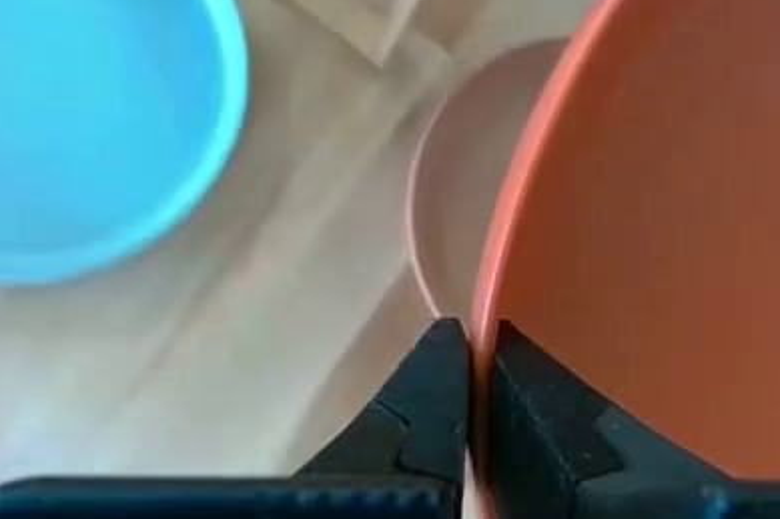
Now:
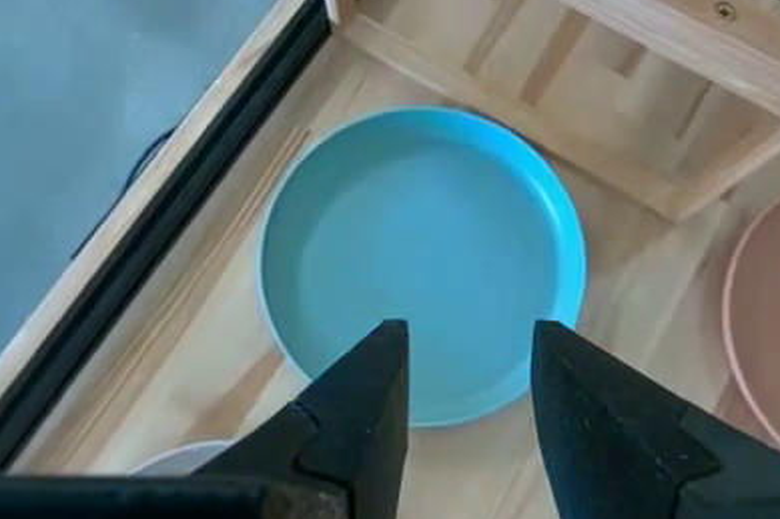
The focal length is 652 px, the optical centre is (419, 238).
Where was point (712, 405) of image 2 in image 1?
[386, 288]
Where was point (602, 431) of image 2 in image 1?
on the gripper
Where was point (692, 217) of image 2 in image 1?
[403, 65]
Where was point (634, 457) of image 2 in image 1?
on the gripper
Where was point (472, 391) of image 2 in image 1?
[78, 248]
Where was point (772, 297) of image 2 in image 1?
[478, 170]
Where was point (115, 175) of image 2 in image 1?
out of view
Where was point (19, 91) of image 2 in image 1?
out of view
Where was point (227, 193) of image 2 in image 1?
out of view
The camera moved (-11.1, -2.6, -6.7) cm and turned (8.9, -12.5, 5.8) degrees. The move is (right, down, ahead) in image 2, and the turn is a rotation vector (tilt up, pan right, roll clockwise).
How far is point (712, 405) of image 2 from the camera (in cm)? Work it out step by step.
In image 1: (386, 288)
Lens distortion: small
Corrected for the turn = (386, 288) rotated by (-8.9, 12.5, -5.8) degrees = (541, 389)
Parallax in x = 541 − 712 = -171 px
Pixels from centre = 541 − 419 = 122 px
Depth = (focal length × move right − pixels from centre × move ahead) ÷ parallax = (652 × (-11.1) − 122 × (-6.7)) ÷ (-171) = (-7237.2 − (-817.4)) ÷ (-171) = -6419.8 ÷ (-171) = 37.5 cm
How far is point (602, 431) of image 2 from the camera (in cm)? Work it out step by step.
In image 1: it moves with the camera, so can't triangulate
Depth by eye ≈ 7.7 cm
